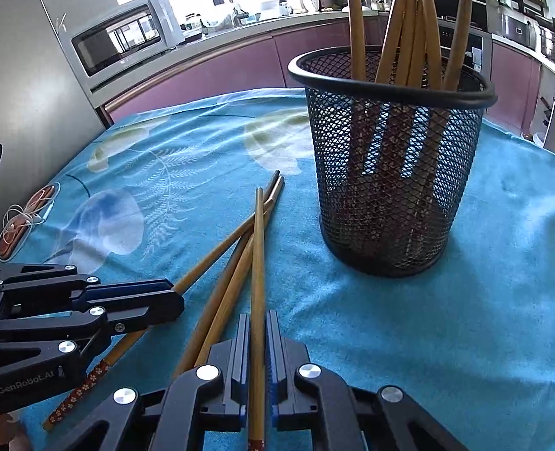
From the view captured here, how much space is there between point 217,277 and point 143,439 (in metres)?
0.104

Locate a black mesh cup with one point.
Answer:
(392,164)

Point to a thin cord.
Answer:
(30, 217)

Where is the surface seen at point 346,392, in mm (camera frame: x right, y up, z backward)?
(21, -47, -64)

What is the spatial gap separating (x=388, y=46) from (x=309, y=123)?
0.155 metres

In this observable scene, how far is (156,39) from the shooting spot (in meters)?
0.679

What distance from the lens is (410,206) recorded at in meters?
0.100

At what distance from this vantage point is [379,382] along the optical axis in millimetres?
94

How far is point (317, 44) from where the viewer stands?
44.10 inches

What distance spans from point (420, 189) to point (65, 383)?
0.518ft

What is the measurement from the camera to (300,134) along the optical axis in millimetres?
246

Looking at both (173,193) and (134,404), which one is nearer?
(134,404)

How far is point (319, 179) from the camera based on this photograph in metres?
0.134

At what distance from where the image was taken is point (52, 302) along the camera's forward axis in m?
0.104

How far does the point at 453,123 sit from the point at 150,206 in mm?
226

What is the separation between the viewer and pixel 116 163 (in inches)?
11.92

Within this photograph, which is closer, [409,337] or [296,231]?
[409,337]

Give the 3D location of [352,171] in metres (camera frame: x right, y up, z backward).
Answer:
(0.031, 0.022, -0.104)

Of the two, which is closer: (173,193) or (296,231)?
(296,231)
